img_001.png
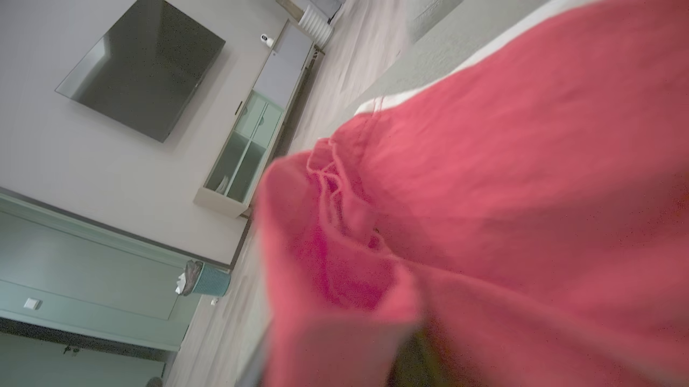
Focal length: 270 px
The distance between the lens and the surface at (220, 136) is 7.7 feet.
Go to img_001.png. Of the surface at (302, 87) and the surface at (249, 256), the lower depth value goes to the surface at (249, 256).
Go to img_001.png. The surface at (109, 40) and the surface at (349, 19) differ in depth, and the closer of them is the surface at (109, 40).
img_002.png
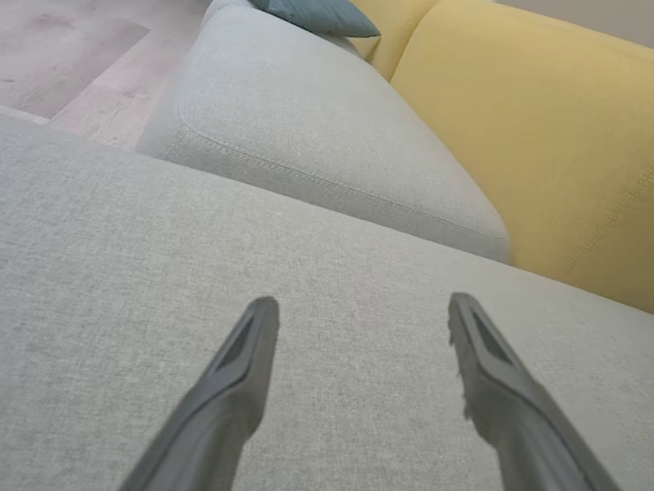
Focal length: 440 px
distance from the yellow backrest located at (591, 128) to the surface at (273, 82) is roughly 1.7 feet
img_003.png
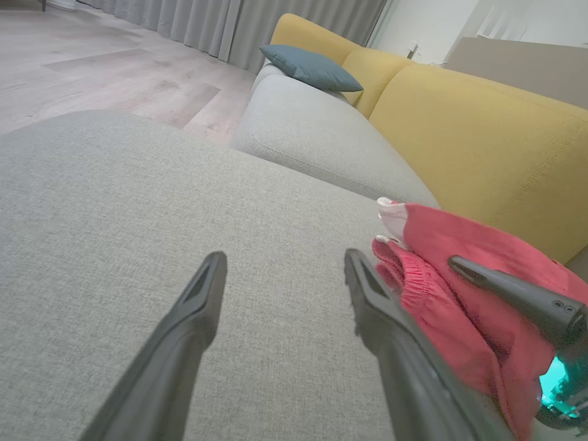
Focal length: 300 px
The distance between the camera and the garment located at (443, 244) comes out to 0.8 feet.
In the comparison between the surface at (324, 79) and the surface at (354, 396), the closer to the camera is the surface at (354, 396).
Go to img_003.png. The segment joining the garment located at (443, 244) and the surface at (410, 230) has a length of 0.1 feet.
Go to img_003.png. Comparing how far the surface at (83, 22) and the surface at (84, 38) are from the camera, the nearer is the surface at (84, 38).
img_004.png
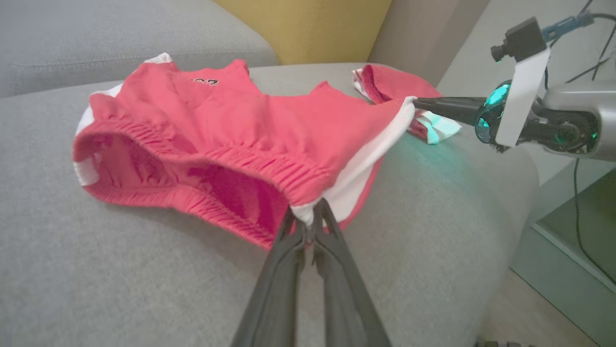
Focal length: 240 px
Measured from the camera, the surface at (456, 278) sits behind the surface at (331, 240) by 0.5 feet.
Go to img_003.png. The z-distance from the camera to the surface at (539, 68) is 3.6 feet.
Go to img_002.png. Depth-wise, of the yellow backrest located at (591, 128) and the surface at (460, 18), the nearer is the yellow backrest located at (591, 128).
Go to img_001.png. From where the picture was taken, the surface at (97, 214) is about 5.8 feet away.
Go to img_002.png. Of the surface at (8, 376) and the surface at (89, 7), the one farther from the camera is the surface at (89, 7).
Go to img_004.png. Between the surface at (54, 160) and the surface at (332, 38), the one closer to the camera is the surface at (54, 160).
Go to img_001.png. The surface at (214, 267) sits 6.9 feet from the camera.
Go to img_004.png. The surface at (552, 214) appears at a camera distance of 2.0 feet.
